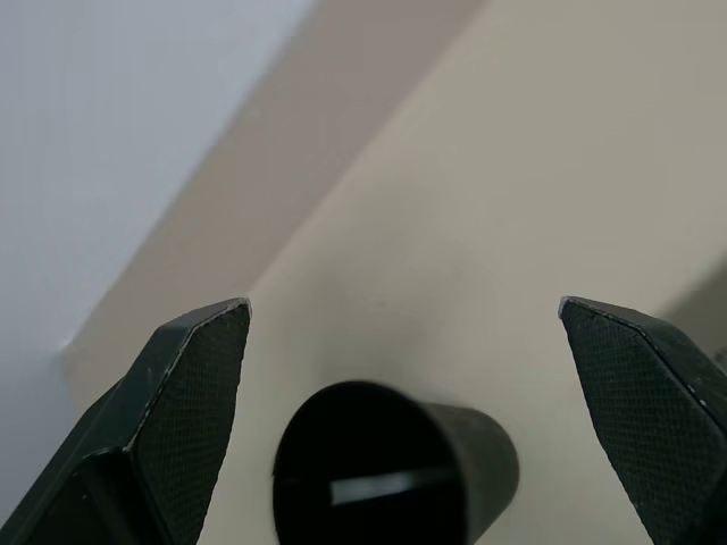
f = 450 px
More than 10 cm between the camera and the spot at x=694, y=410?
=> No
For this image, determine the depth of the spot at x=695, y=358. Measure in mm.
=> 68
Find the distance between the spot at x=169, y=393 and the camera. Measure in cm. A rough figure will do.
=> 6
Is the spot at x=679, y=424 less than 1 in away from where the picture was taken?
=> No
